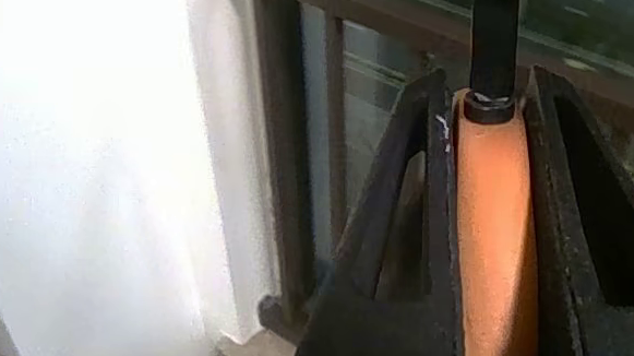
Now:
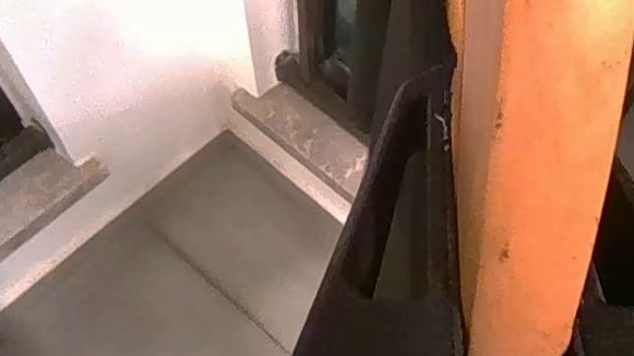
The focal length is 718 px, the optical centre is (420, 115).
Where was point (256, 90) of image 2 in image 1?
[240, 337]
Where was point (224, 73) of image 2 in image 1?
[208, 323]
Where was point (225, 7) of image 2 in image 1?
[209, 257]
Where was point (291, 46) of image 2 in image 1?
[273, 290]
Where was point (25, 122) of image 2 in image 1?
out of view
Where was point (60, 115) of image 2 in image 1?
out of view
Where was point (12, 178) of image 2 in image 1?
out of view
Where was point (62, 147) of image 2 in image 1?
out of view
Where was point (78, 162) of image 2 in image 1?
out of view
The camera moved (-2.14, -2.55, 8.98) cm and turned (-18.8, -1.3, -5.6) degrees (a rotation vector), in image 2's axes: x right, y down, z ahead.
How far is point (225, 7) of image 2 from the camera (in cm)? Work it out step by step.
Match in image 1: (209, 257)
Lens distortion: small
With the camera's turn undone = (209, 257) rotated by (18.8, 1.3, 5.6) degrees = (227, -1)
Disparity in y = -1 - 7 = -8 px, too small to triangulate
Depth ≈ 125.7 cm
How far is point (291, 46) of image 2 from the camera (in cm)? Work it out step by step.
Match in image 1: (273, 290)
Lens distortion: small
With the camera's turn undone = (273, 290) rotated by (18.8, 1.3, 5.6) degrees = (288, 37)
Disparity in y = 37 - 46 = -9 px, too small to triangulate
Depth ≈ 138.7 cm
